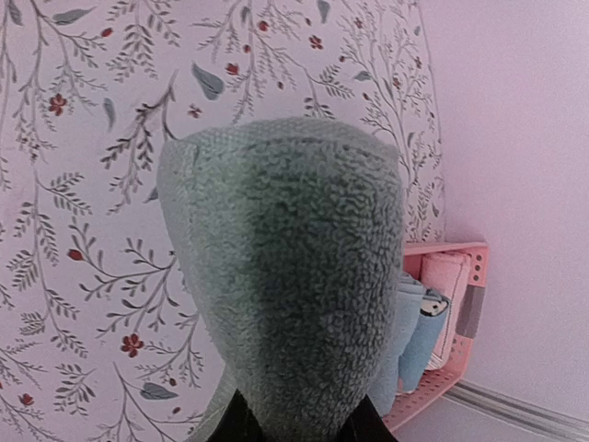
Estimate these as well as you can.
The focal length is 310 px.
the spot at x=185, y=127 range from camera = 21 centimetres
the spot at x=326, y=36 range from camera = 28 centimetres
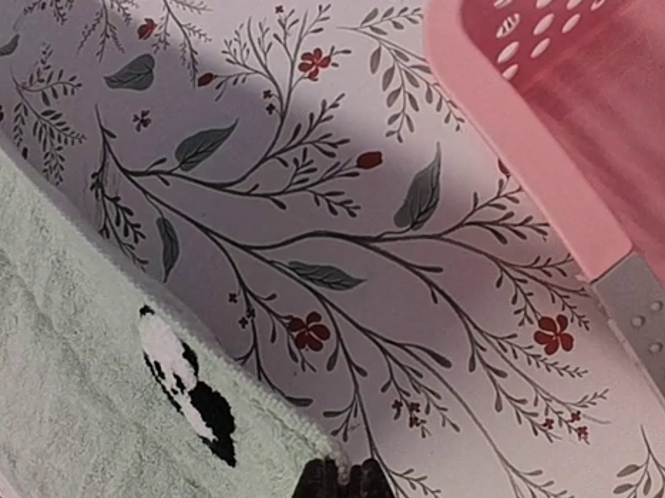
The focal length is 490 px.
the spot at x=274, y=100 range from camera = 19 centimetres
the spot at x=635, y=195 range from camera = 14 centimetres
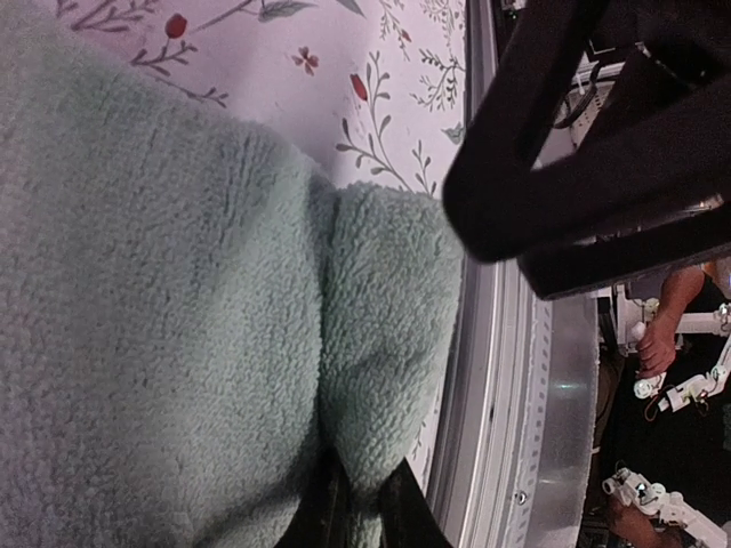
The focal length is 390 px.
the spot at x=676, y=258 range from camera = 7 centimetres
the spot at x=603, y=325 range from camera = 67 centimetres
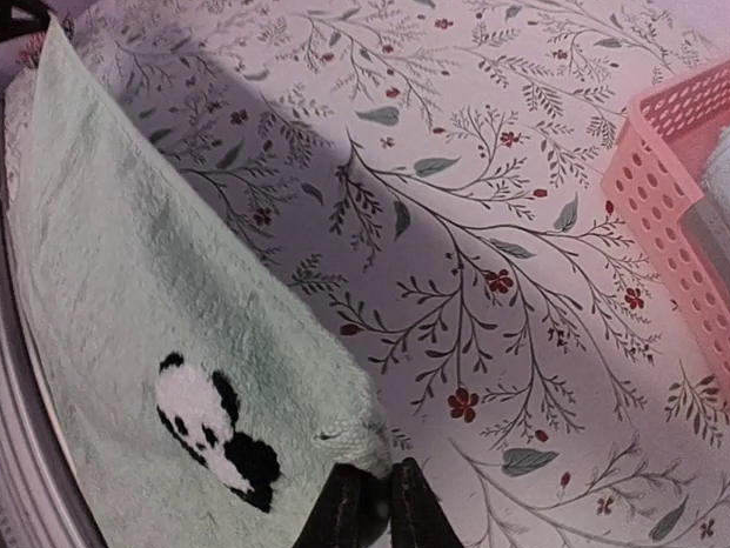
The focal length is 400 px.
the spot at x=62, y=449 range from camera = 26 centimetres
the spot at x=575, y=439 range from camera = 19 centimetres
